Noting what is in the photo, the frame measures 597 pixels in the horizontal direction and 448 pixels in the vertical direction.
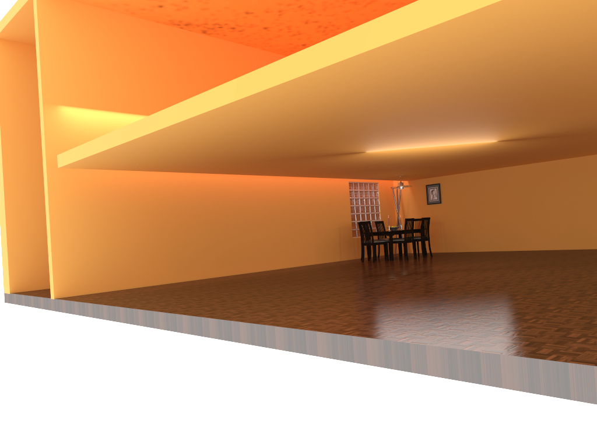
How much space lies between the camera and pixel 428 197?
39.0ft

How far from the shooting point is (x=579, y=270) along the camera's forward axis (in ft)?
20.0

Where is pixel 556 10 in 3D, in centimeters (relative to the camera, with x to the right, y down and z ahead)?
(133, -110, 266)

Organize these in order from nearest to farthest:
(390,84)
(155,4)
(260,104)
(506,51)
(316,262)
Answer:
(506,51) < (390,84) < (260,104) < (155,4) < (316,262)

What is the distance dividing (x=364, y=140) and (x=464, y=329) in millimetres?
3406

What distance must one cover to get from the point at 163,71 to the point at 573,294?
676 centimetres

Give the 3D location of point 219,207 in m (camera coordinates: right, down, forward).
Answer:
(-1.37, -0.29, 8.96)

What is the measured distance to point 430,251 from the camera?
34.7 feet

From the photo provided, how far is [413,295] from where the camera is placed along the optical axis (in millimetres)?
4897

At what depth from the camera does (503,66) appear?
3.57 m

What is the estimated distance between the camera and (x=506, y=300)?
4.24 meters

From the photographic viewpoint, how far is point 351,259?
37.2ft

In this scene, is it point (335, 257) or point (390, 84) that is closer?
point (390, 84)

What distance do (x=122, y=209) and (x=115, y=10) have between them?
3.00m

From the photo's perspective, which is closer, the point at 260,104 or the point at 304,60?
the point at 304,60

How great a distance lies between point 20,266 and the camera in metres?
8.56

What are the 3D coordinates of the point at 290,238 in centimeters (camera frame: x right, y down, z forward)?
(-16, 28, 1008)

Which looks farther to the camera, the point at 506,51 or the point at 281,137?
the point at 281,137

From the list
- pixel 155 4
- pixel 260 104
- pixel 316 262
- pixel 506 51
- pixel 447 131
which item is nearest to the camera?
pixel 506 51

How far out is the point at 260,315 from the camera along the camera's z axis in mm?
4288

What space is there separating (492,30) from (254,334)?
2.60 meters

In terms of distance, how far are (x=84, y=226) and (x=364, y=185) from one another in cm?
646

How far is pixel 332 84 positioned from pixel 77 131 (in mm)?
4946
